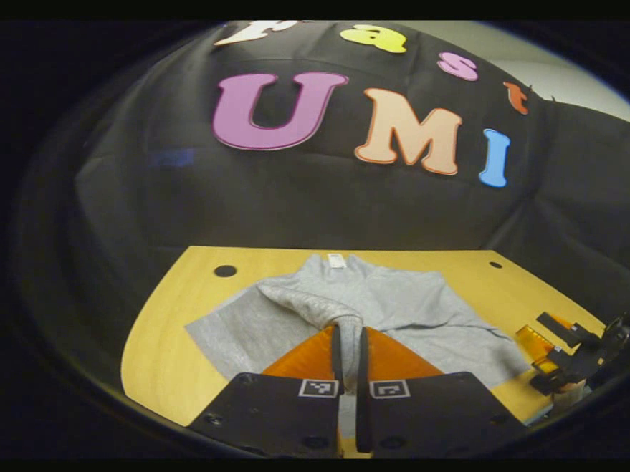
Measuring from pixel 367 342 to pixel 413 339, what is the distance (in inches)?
11.02

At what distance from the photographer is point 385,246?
27.33 inches

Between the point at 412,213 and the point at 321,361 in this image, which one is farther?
the point at 412,213

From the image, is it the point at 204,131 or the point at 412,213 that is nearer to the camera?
the point at 204,131

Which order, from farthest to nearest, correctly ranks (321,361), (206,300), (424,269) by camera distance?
(424,269) > (206,300) > (321,361)

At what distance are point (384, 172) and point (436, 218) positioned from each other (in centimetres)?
26.5

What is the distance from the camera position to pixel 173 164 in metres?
0.46

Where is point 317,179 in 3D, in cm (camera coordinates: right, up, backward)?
(0.4, 15.9, -55.3)

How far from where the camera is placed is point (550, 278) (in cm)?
61.2

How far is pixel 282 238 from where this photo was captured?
616 millimetres

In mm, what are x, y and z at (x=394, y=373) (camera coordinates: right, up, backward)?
(31, -66, -76)

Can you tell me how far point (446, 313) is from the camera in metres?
0.38

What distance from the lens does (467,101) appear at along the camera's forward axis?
0.48m

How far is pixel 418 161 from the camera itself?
0.57 meters

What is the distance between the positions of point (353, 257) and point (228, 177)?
0.38 meters

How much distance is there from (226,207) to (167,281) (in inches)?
9.81

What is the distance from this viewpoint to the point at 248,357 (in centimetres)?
25.7

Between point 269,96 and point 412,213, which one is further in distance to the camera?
point 412,213

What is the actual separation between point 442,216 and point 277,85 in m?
0.66

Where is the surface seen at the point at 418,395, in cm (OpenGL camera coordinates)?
(3.2, -6.2, -5.4)

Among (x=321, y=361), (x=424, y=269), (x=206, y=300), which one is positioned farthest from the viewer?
(x=424, y=269)

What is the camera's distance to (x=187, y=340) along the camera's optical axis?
0.29 m

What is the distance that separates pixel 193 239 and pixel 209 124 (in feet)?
1.10
